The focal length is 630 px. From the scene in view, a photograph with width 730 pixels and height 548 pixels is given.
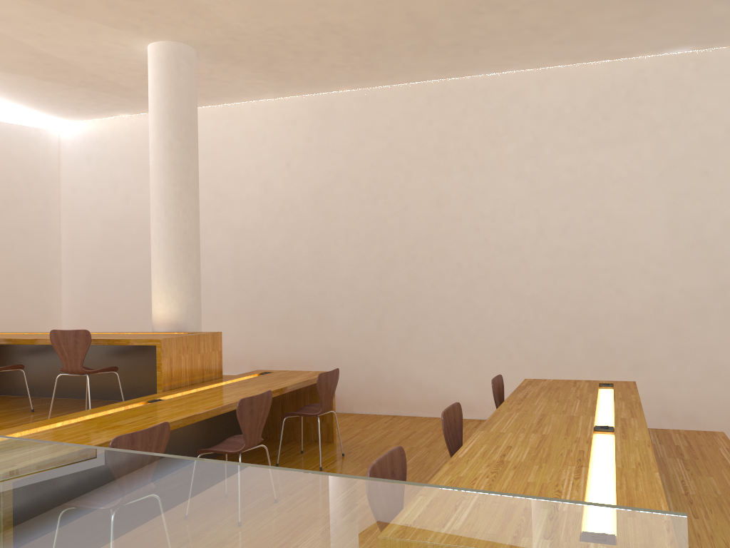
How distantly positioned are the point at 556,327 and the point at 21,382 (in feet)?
16.8

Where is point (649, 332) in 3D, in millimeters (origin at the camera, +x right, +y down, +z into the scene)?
(2561, 524, 5699)

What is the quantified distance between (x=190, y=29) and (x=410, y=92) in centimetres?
230

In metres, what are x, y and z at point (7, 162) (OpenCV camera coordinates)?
(-4.28, -1.34, 7.57)

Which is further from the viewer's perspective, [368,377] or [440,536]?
[368,377]

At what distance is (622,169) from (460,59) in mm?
1808

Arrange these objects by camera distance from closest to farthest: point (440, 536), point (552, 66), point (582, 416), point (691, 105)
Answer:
point (440, 536) → point (582, 416) → point (691, 105) → point (552, 66)

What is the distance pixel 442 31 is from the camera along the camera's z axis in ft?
17.5

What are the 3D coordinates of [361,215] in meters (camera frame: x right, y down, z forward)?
(-0.04, -0.63, 6.74)

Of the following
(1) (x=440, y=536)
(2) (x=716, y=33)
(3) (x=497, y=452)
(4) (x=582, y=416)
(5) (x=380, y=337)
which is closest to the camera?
(1) (x=440, y=536)

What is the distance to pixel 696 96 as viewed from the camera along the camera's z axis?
220 inches

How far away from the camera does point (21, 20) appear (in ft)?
17.0

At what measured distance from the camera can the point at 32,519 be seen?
7.46ft

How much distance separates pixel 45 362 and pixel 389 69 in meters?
4.31

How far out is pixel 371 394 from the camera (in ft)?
21.8

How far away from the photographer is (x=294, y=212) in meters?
7.03

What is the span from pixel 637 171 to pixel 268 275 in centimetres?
394

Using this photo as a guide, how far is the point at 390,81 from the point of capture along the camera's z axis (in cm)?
654

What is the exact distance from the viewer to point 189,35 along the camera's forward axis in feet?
18.0

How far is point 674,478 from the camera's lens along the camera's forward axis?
10.5 ft

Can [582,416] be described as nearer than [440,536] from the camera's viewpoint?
No

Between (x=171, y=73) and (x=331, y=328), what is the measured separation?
2994 mm
